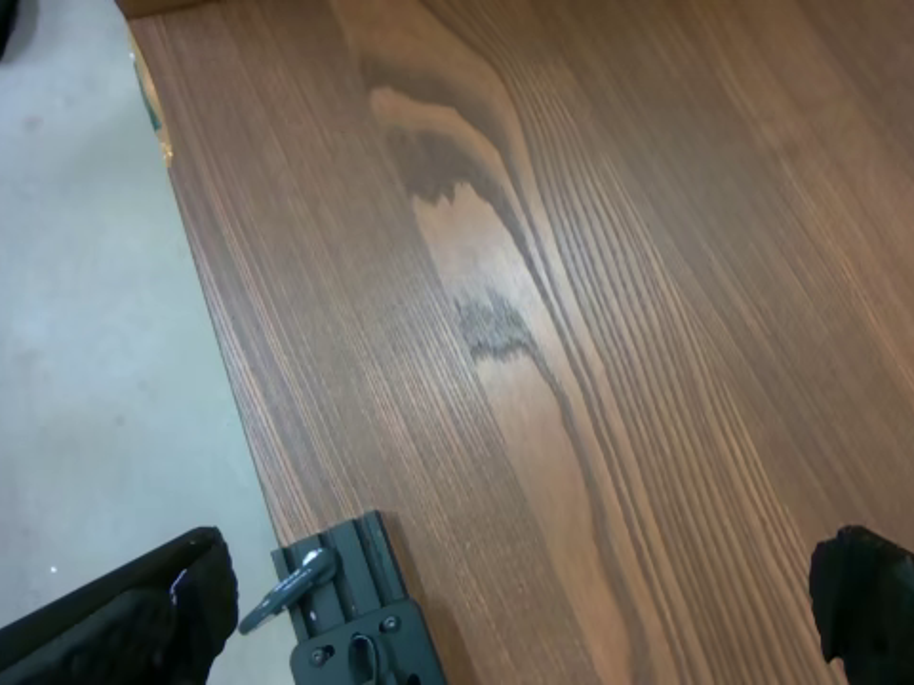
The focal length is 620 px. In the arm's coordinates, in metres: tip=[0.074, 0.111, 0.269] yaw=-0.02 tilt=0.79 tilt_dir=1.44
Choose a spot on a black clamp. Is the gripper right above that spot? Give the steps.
Black clamp: pixel (364, 645)
Going straight down, the gripper lands at: (475, 554)
Offset right in the image ≈ -0.056 m
Offset up in the image ≈ -0.046 m
Image right, in the arm's axes = (cos(yaw), sin(yaw)) = (cos(-0.02), sin(-0.02)) = (1.000, -0.020)
Image up, in the arm's axes = (-sin(yaw), cos(yaw)) = (0.020, 1.000)
Move = offset right × image right + offset up × image up = -0.056 × (1.000, -0.020) + (-0.046) × (0.020, 1.000) = (-0.057, -0.045) m
Target = tip + move = (0.074, 0.111) + (-0.057, -0.045) = (0.017, 0.066) m
Distance to move = √((-0.057)² + (-0.045)²) = 0.073 m
Lined up (within 0.02 m)? 0.073 ≥ 0.02, so no
